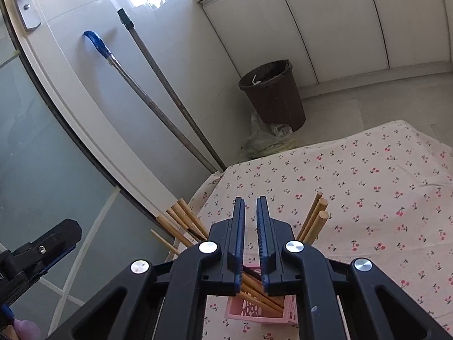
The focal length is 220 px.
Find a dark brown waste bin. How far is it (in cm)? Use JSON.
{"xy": [270, 86], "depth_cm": 86.8}
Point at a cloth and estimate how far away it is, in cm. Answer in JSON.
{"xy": [400, 208], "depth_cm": 28.5}
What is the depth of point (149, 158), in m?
0.592
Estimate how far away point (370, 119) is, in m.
0.850
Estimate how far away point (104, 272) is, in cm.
31.1
